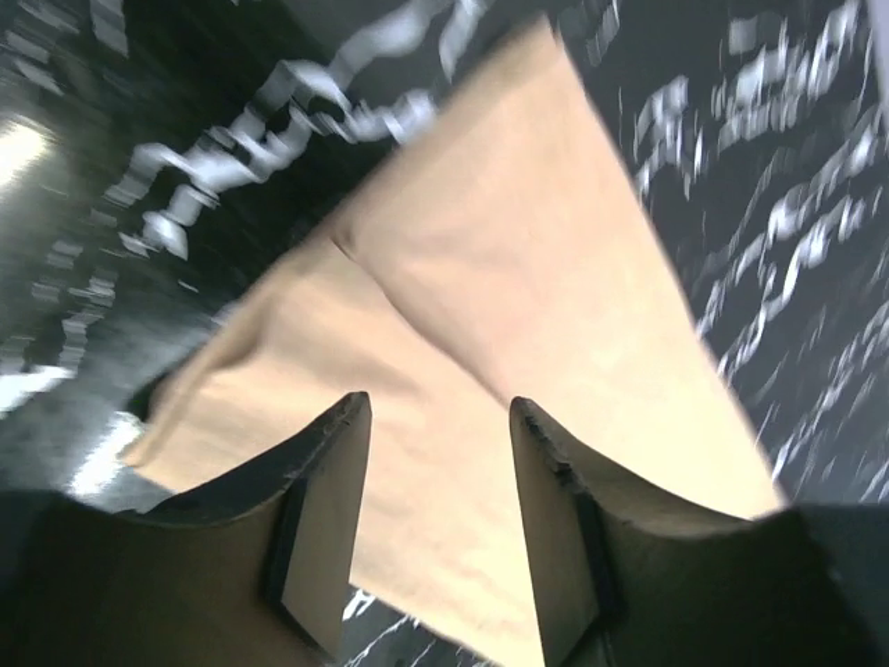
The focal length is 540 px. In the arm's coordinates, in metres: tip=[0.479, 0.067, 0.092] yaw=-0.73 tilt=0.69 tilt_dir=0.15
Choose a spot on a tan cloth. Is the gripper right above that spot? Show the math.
Tan cloth: at (495, 270)
Spot straight below the gripper: (351, 327)
Error right in the image: about 0.063 m
Error up in the image: about 0.017 m
Image right, in the arm's axes = (cos(yaw), sin(yaw)) = (cos(-0.73), sin(-0.73)) = (0.745, -0.667)
Image up, in the arm's axes = (-sin(yaw), cos(yaw)) = (0.667, 0.745)
Move = error right * image right + error up * image up = 0.063 * (0.745, -0.667) + 0.017 * (0.667, 0.745) = (0.058, -0.029) m
Goal = tip + move = (0.479, 0.067) + (0.058, -0.029) = (0.537, 0.038) m
Length of the move = sqrt(0.058^2 + (-0.029)^2) = 0.065 m
Lined up (within 0.02 m)? 0.065 >= 0.02, so no
